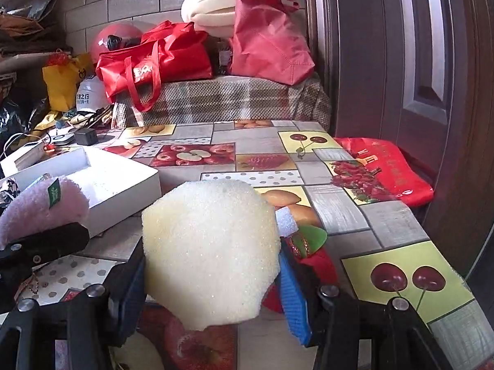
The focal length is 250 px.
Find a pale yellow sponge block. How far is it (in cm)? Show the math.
Position in the image: (211, 250)
Opposite edges: (145, 258), (279, 251)
Size in pixels = √((279 - 145)² + (258 - 251)²) = 134 px
Real size ≈ 5.7 cm
Distance = focal length · real size / size in pixels = 250 · 5.7 / 134 = 10.6 cm
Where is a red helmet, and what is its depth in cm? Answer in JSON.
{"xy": [119, 31], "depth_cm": 84.8}
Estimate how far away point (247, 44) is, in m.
0.70
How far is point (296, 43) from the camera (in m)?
0.66
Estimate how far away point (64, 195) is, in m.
0.14
